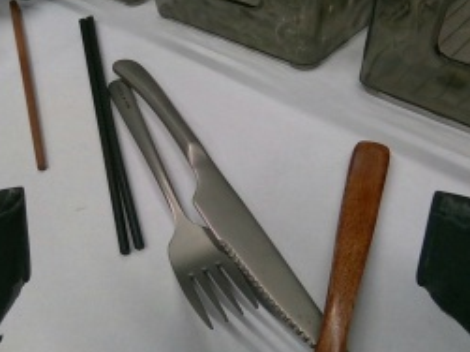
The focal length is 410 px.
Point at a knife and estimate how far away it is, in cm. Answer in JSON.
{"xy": [246, 244], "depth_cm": 16.8}
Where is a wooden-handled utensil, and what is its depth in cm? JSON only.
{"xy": [345, 266], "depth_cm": 15.1}
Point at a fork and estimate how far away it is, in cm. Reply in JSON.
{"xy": [205, 268], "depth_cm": 16.6}
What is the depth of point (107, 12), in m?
0.353
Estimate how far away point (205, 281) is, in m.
0.162
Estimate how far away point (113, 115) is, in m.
0.251
